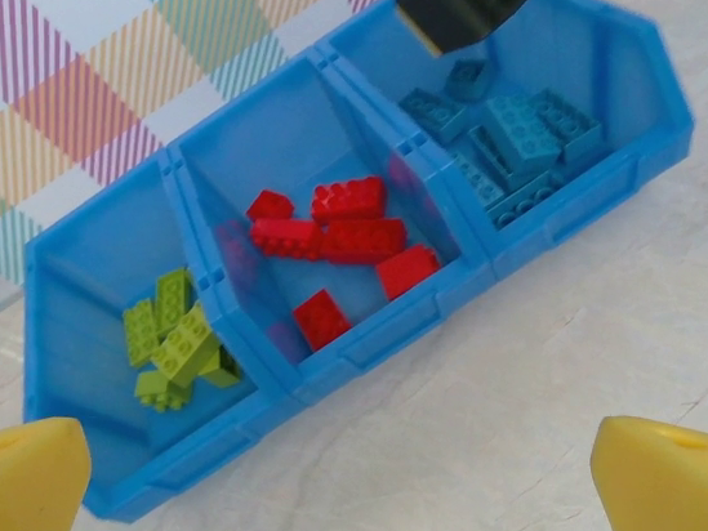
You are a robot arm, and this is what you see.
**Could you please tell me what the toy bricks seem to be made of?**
Hard, shiny plastic.

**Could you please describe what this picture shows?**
Three connected blue bins holding lime green, red and blue toy bricks sit on a pale surface beside a colourful checked pattern, with yellow gripper fingers at the lower edges.

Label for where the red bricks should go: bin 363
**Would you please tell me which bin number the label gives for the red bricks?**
The label says the red bricks should go in bin 363.

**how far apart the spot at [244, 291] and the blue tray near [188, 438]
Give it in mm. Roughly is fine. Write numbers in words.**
One hundred three millimetres

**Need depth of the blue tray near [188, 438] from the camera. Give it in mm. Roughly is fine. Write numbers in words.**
Three hundred twenty-eight millimetres

